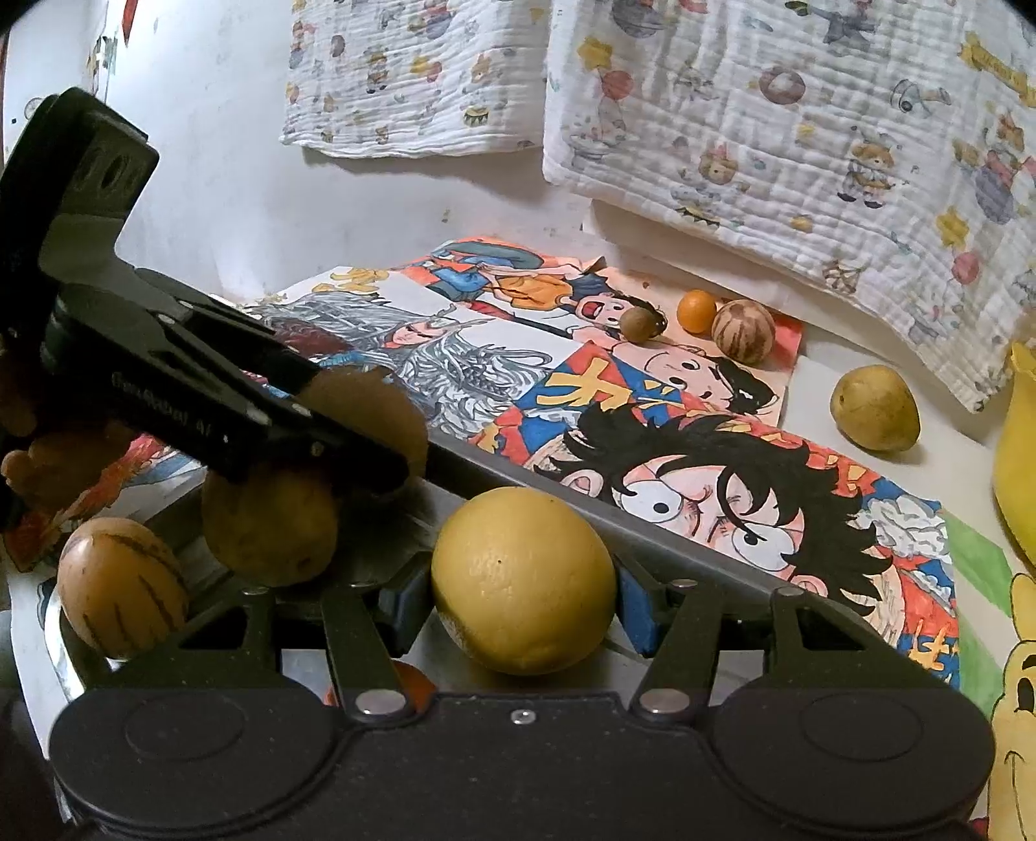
**To crop the round yellow citrus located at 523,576 out of the photo while keeping the striped fruit located at 743,328, which edge should you trim from: top or bottom?
Options: top | bottom**
bottom

**Measured horizontally, which side edge of the photo is a longer distance from the striped fruit located at 743,328: left or right?
Options: left | right**
left

**Suppose the round yellow citrus gets packed so it sits right over the tan fruit located at 872,401. In the photo, does the round yellow citrus move right or left?
Options: left | right**
right

**Which side of the round yellow citrus is the inner side, facing the tan fruit located at 872,401, in the image, right or left?
Options: right | left**
right

**Stretching a string straight from the camera to each, which of the striped fruit located at 743,328 or the round yellow citrus needs more string?
Options: the round yellow citrus | the striped fruit**
the striped fruit

**If the image is read out row by row starting from the top, is the round yellow citrus reached before the tan fruit located at 872,401?
Options: yes | no**
no

